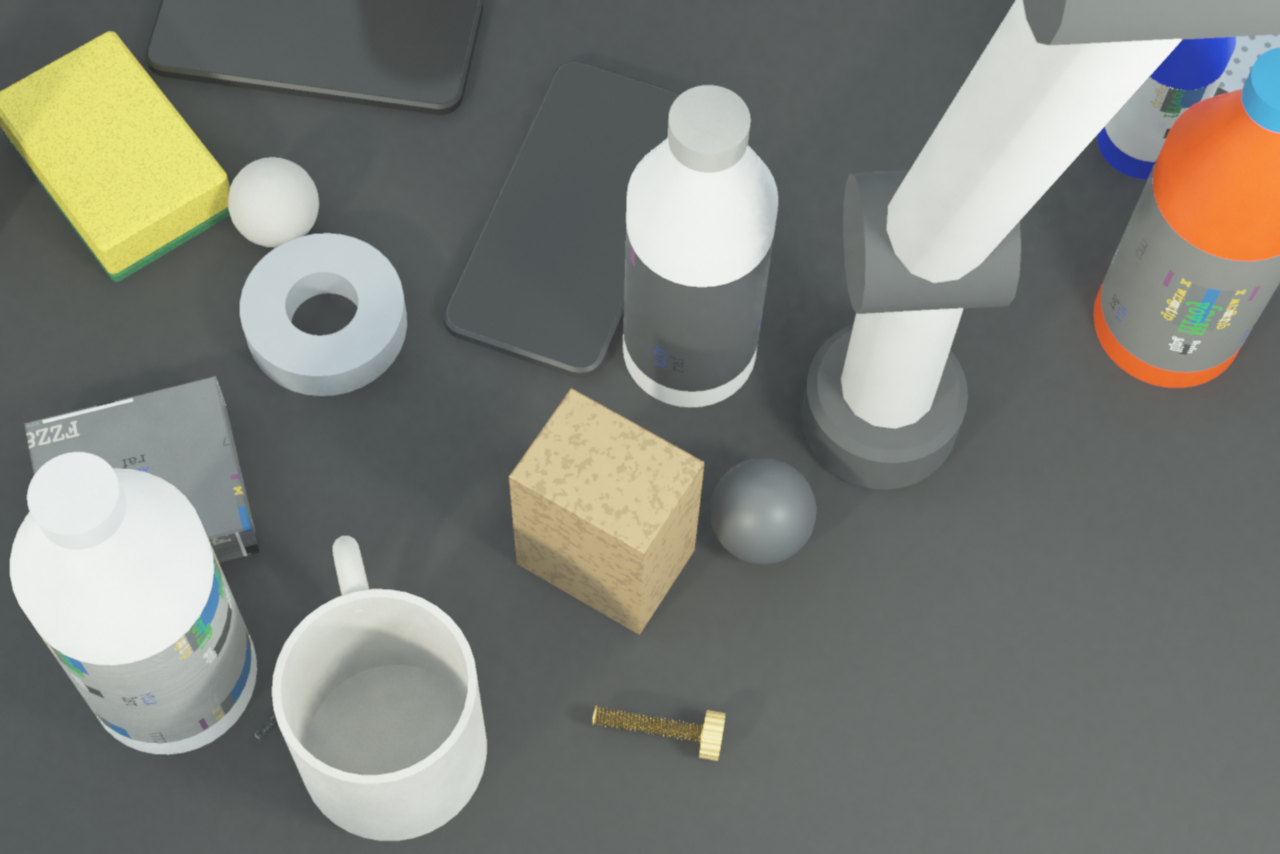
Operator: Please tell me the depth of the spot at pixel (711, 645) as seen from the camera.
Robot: 0.871 m.
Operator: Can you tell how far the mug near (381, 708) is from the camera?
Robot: 0.852 m.
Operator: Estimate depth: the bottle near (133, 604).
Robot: 0.725 m.
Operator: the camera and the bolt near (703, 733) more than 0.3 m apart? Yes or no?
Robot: Yes.
